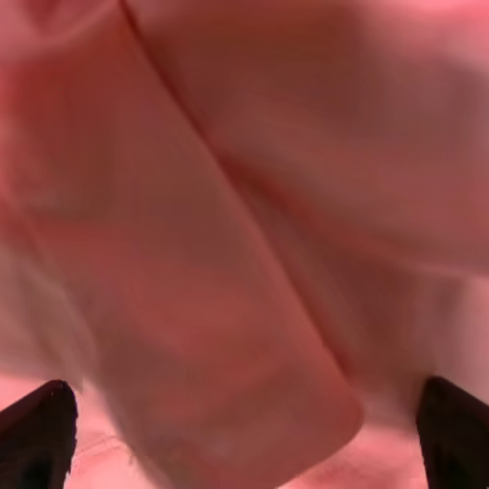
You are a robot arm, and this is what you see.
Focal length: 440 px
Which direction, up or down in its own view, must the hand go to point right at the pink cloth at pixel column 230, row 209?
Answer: up
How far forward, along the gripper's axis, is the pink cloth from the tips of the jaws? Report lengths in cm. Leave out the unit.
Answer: 1.3
